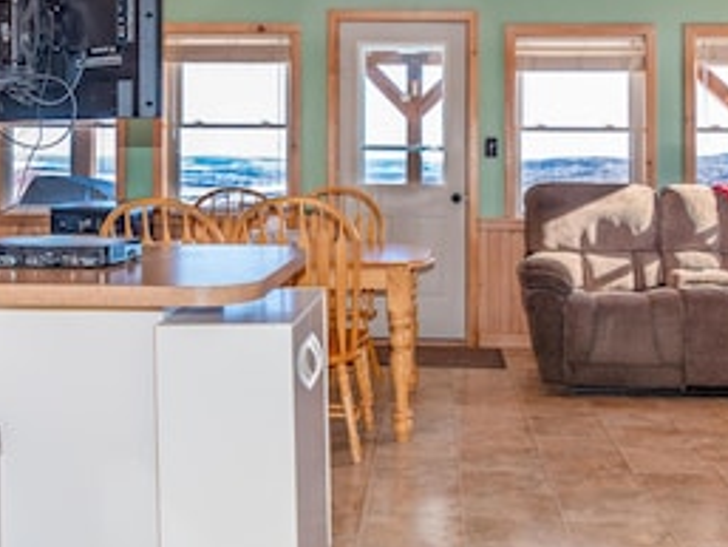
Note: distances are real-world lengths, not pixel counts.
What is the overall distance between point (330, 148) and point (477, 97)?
974 millimetres

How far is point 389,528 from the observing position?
3.94m

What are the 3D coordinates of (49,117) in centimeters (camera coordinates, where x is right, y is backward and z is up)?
(-63, -262, 32)

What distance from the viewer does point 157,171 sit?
27.9 ft

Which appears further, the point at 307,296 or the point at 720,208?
the point at 720,208

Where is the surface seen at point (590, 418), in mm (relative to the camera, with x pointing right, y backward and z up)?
(960, -5901, -627)

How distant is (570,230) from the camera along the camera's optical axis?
7041mm

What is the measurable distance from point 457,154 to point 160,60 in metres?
6.14

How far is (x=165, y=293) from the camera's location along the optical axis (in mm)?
2225

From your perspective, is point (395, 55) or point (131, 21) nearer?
point (131, 21)

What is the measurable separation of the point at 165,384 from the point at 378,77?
6.33m

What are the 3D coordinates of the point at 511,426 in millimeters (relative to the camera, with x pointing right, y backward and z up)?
(603, -5660, -642)

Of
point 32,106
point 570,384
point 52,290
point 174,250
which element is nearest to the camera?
point 52,290

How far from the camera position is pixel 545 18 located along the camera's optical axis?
8664mm

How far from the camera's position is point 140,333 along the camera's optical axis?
8.54 ft

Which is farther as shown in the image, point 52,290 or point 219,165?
point 219,165

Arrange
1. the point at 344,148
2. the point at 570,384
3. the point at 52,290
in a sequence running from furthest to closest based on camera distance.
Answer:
1. the point at 344,148
2. the point at 570,384
3. the point at 52,290

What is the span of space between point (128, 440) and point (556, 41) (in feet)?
21.6

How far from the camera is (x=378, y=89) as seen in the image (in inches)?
339

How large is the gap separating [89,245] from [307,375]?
1.75 feet

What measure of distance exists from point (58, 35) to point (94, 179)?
587cm

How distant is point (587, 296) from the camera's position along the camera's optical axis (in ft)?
21.3

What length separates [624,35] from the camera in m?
8.72
